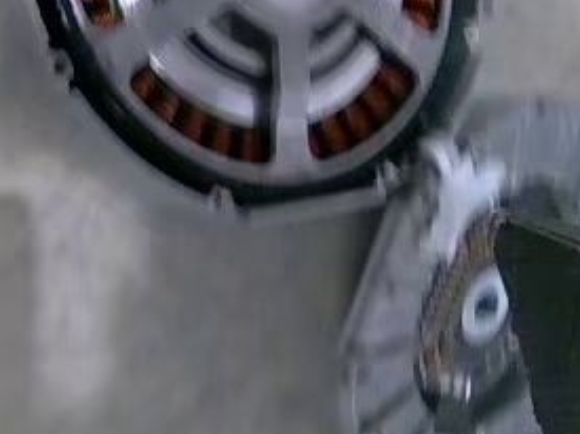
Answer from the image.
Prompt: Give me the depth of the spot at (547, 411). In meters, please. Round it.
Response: About 0.10 m from the camera.

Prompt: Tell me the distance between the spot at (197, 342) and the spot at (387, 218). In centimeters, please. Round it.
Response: I'd say 5 cm.

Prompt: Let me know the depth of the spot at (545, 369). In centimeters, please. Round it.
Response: Depth: 10 cm.

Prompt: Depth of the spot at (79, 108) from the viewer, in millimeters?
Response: The spot at (79, 108) sits about 145 mm away.

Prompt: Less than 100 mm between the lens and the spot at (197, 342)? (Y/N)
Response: N.

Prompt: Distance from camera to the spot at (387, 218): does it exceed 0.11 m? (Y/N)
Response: Y.

